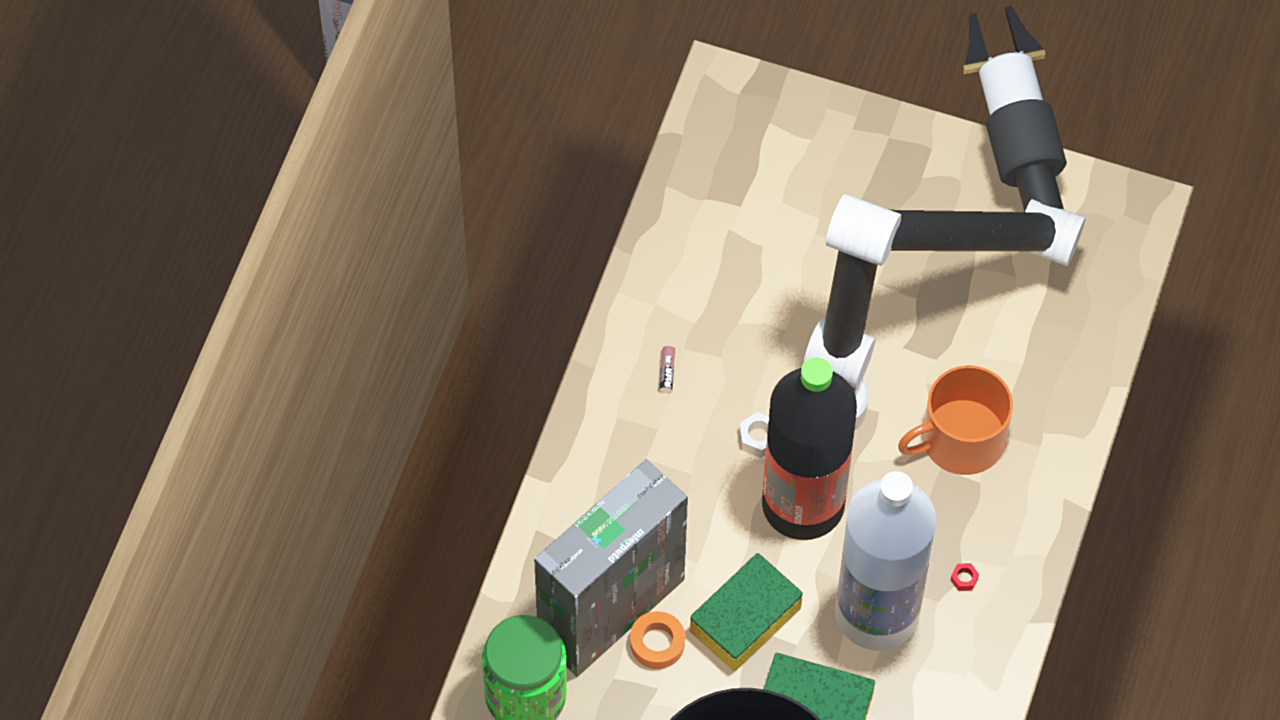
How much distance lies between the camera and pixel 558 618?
401.7 centimetres

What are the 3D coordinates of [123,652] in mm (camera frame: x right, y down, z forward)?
(-519, 294, 4015)

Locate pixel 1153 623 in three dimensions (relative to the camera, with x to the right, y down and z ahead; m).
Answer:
(0.651, 0.334, 5.065)

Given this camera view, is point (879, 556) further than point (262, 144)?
No

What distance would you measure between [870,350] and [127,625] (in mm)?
811

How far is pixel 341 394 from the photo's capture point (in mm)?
4654

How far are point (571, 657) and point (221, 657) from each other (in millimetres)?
549

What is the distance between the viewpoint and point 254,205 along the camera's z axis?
5.327 metres

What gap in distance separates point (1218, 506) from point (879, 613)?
3.974 ft

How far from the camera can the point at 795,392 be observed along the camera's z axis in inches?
155.55

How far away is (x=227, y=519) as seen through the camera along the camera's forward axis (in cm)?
428.3

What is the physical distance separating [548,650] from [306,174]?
22.62 inches

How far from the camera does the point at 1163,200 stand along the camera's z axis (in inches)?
171.87

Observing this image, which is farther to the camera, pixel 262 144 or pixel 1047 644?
pixel 262 144

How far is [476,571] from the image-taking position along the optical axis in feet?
16.704

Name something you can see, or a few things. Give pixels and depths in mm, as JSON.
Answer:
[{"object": "nut", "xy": [747, 428], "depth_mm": 4216}]

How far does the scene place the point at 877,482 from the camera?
3.936 metres
